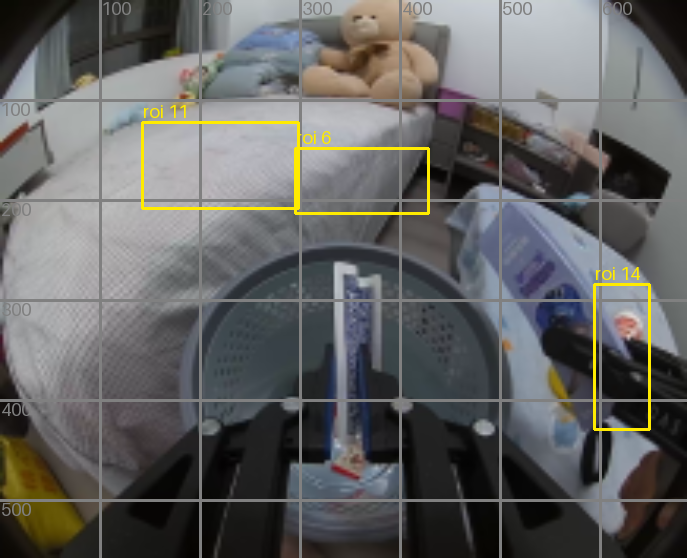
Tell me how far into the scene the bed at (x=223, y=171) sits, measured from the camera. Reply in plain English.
The z-distance from the camera to the bed at (x=223, y=171) is 29 centimeters.

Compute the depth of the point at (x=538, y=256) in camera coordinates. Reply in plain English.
The point at (x=538, y=256) appears at a camera distance of 13 centimeters.

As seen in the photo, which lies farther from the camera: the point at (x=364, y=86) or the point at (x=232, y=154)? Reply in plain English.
Of the point at (x=364, y=86) and the point at (x=232, y=154), the one with the larger depth is the point at (x=364, y=86).

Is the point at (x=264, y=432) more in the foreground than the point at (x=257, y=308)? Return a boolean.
true

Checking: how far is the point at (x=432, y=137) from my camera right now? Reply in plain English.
The distance between the camera and the point at (x=432, y=137) comes out to 133 centimeters.

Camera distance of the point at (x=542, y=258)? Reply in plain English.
From the viewpoint of this photo, the point at (x=542, y=258) is 12 centimeters away.

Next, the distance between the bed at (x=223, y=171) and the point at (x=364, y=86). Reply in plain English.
Straight-line distance, the bed at (x=223, y=171) to the point at (x=364, y=86): 122 centimeters.

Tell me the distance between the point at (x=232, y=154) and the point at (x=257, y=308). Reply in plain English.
Taking depth into account, the point at (x=232, y=154) and the point at (x=257, y=308) are 25 centimeters apart.

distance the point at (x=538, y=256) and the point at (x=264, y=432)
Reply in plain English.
The real-world distance between the point at (x=538, y=256) and the point at (x=264, y=432) is approximately 16 centimeters.

